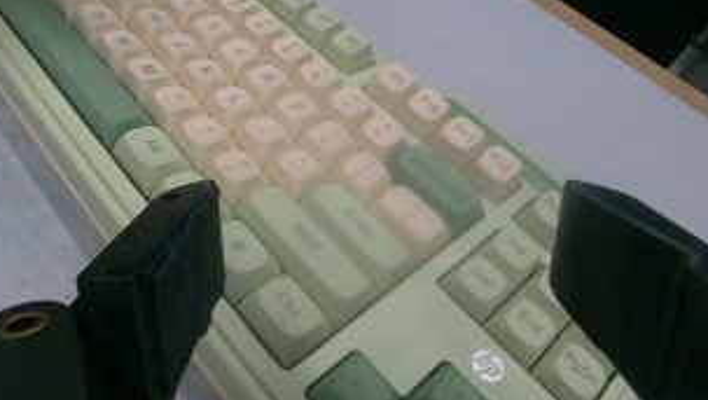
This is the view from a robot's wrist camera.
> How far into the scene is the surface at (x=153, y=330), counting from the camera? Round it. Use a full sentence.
The photo places the surface at (x=153, y=330) at a depth of 7 centimeters.
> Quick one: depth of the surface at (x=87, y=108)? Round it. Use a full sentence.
The distance from the camera to the surface at (x=87, y=108) comes out to 17 centimeters.
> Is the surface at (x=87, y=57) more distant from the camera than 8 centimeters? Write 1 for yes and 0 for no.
1
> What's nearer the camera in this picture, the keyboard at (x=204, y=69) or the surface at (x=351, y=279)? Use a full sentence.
Of the surface at (x=351, y=279) and the keyboard at (x=204, y=69), the one nearer the lens is the surface at (x=351, y=279).
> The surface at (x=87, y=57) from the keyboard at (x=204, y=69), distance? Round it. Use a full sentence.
The real-world distance between the surface at (x=87, y=57) and the keyboard at (x=204, y=69) is approximately 4 centimeters.
